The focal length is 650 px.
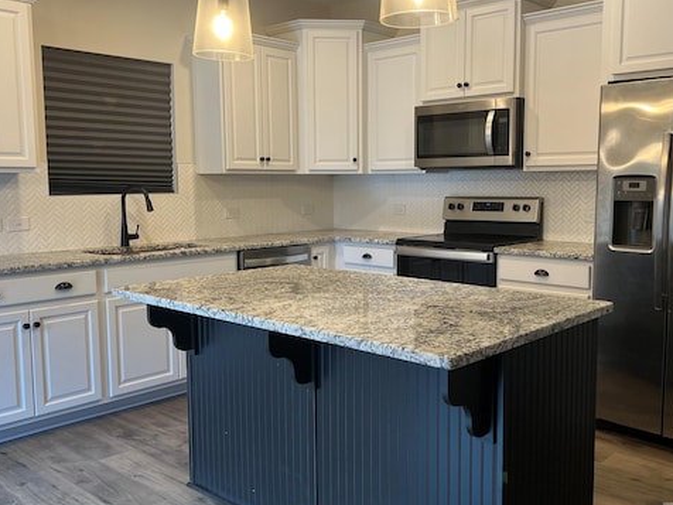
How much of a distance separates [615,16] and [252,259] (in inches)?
100

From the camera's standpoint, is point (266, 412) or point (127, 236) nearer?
point (266, 412)

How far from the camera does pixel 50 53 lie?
381 cm

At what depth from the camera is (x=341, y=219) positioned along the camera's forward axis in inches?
217

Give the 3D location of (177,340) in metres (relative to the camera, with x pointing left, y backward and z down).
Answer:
(0.64, -2.62, 0.35)

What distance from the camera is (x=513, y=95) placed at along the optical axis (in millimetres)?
3924

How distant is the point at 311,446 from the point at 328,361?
1.07 feet

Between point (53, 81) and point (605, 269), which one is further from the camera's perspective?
point (53, 81)

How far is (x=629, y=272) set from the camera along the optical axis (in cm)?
315

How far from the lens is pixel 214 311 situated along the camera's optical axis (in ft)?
6.71

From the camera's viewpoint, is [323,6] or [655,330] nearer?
[655,330]

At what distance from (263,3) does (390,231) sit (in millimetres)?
1982

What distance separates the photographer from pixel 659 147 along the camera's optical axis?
9.83 ft

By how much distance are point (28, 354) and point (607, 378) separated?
2934mm

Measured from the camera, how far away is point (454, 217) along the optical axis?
462cm

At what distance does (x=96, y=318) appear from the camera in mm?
3549

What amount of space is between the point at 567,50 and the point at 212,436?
2.86 m

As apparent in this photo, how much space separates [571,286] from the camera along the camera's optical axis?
11.5 feet

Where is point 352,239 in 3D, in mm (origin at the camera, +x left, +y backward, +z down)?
(-116, -4584, -90)

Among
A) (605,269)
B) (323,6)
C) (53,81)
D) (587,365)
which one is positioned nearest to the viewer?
(587,365)

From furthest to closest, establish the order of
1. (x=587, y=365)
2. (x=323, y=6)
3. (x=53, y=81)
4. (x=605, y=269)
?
1. (x=323, y=6)
2. (x=53, y=81)
3. (x=605, y=269)
4. (x=587, y=365)

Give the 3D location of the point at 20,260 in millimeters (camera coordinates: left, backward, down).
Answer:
(1629, -3396, 43)

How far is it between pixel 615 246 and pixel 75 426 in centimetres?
299
